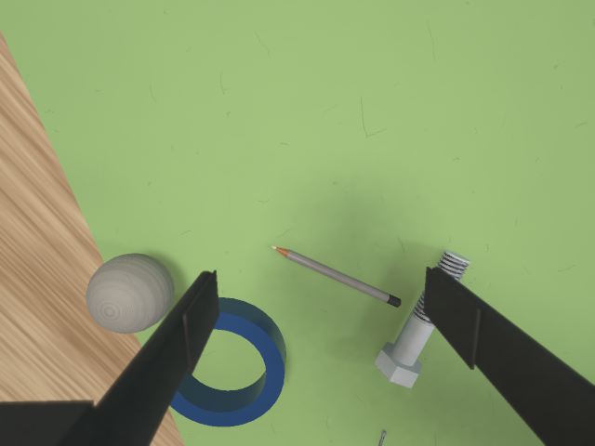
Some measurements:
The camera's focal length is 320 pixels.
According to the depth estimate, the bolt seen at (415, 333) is two hundred forty millimetres from the camera.
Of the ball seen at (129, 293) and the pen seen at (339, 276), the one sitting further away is the pen.
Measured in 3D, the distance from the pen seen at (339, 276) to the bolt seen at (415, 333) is seventy millimetres.
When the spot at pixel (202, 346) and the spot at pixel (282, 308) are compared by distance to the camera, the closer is the spot at pixel (202, 346).
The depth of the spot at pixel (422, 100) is two hundred twenty-three millimetres.
